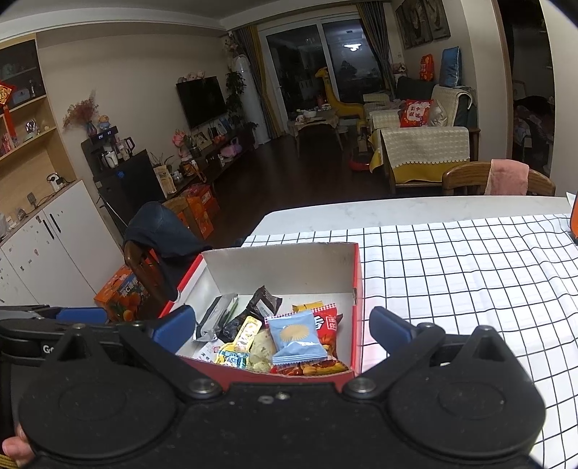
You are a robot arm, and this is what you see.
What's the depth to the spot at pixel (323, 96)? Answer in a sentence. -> The spot at pixel (323, 96) sits 413.9 cm from the camera.
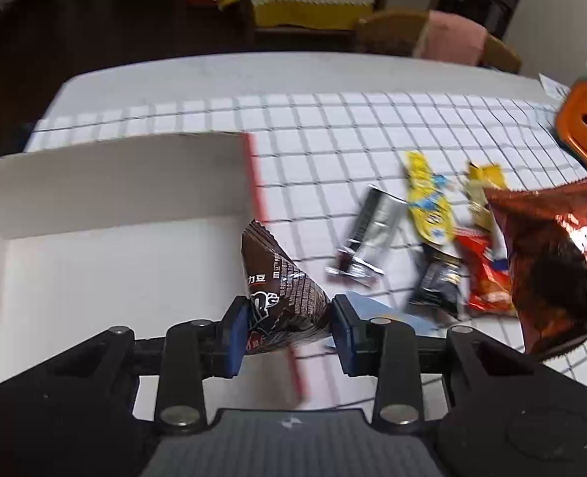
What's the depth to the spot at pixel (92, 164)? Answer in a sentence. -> The spot at pixel (92, 164) sits 28.0 cm from the camera.
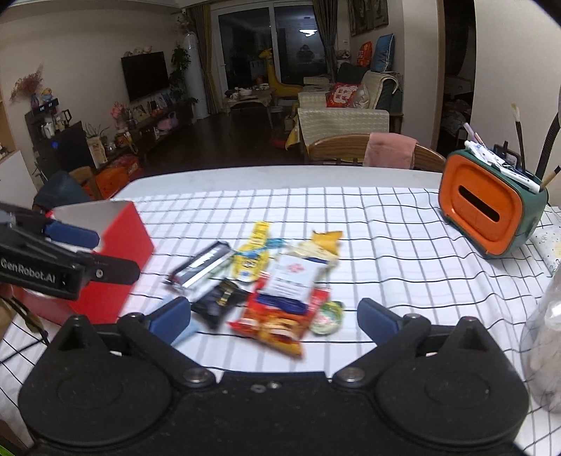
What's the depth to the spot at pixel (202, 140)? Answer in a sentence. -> The spot at pixel (202, 140) sits 315.8 cm from the camera.
